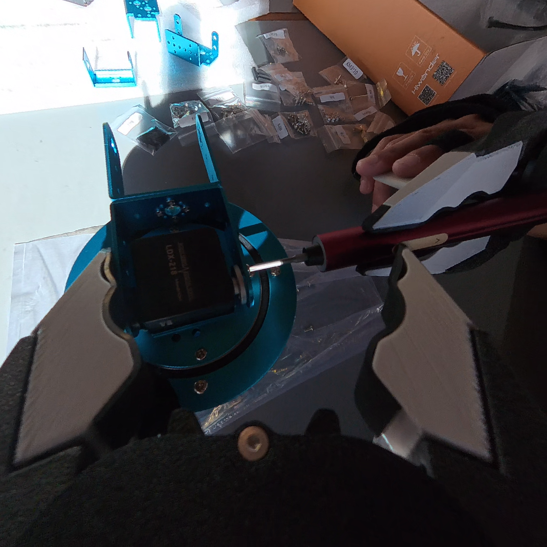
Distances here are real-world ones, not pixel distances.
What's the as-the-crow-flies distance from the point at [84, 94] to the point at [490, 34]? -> Approx. 48.4 centimetres.
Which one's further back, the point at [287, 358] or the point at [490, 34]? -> The point at [490, 34].
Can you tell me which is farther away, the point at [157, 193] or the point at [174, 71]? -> The point at [174, 71].
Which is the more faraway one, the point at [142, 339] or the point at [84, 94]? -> The point at [84, 94].
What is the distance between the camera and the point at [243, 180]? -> Approx. 26.8 centimetres.
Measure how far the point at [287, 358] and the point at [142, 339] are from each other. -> Approx. 11.8 centimetres.
